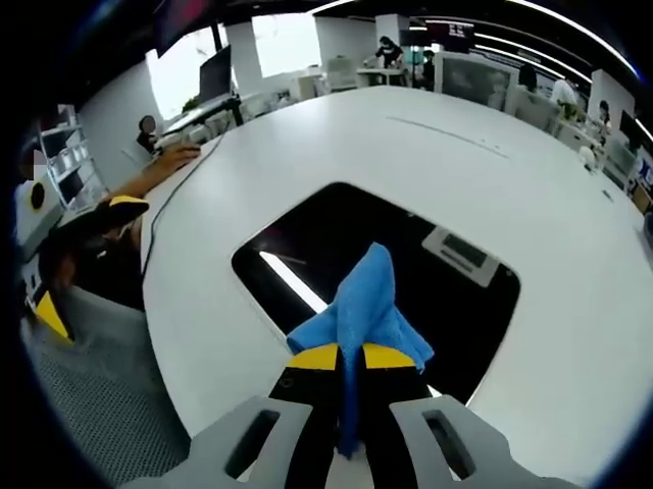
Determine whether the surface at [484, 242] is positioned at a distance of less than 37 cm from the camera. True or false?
True
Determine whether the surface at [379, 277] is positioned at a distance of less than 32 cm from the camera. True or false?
True
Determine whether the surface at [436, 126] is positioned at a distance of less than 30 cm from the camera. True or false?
False
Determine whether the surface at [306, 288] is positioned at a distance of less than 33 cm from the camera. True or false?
True
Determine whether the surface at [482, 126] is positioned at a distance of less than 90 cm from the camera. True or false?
True
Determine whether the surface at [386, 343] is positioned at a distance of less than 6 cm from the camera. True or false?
False
